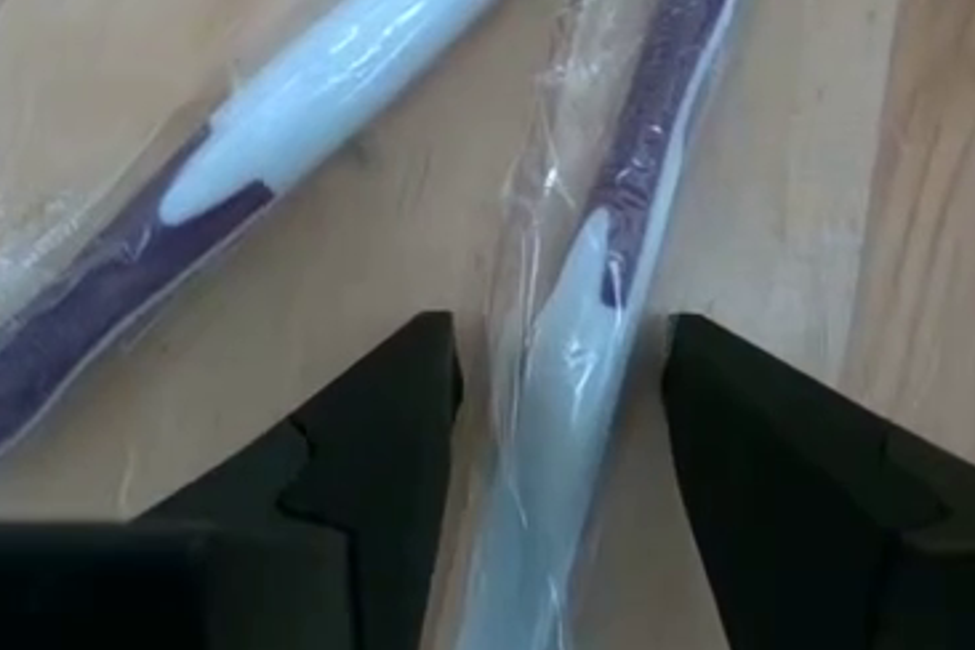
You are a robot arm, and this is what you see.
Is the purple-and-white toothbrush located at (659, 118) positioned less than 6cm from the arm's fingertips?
yes
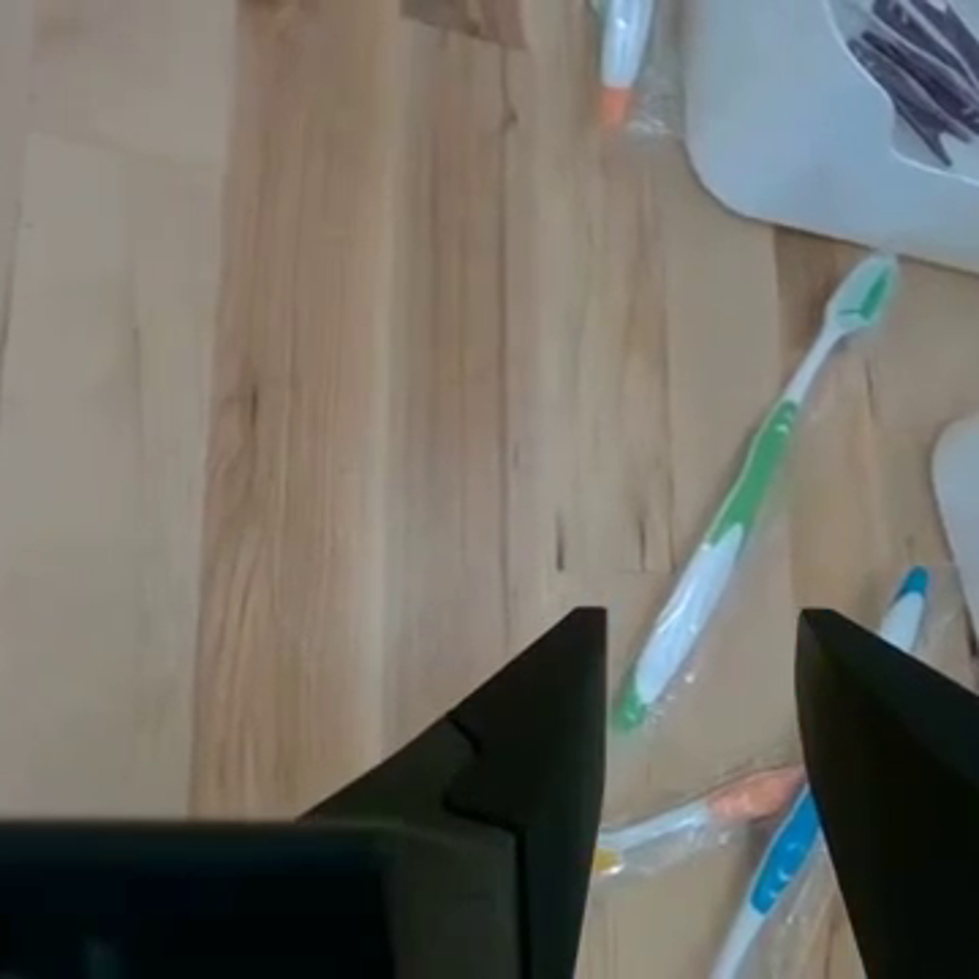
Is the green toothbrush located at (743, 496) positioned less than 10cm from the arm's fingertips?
no
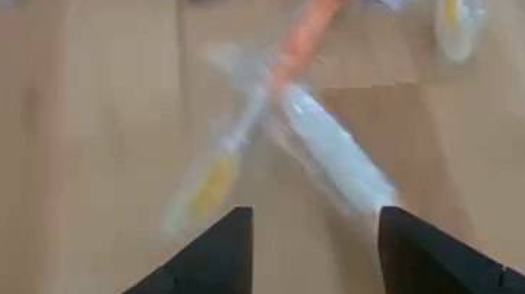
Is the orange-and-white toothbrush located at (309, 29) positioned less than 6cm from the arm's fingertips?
no
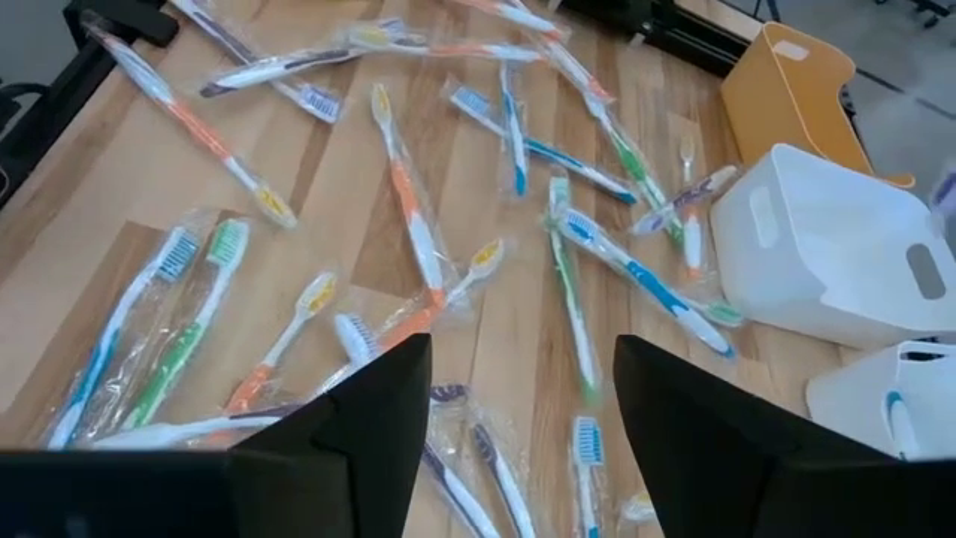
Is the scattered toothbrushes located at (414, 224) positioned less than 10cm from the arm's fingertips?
no
